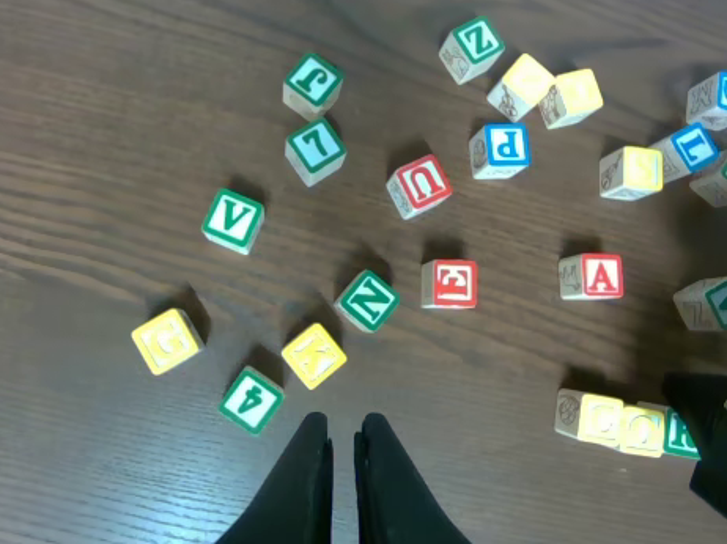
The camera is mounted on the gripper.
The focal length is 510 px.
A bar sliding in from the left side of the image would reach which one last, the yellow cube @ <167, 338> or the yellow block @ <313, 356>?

the yellow block

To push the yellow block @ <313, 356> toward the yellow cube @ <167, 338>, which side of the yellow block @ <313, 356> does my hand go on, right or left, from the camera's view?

right

